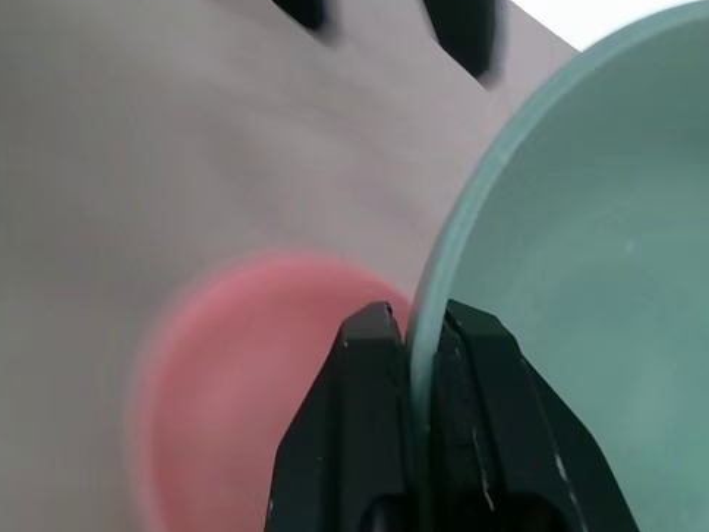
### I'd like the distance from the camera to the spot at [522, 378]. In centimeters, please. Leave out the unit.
6.8

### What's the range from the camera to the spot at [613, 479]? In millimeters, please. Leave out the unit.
61

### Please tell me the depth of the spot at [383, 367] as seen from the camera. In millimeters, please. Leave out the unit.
71

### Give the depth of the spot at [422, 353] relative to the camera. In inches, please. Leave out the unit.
2.9

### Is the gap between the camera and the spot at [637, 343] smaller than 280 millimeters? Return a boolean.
True

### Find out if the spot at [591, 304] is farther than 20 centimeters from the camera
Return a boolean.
False

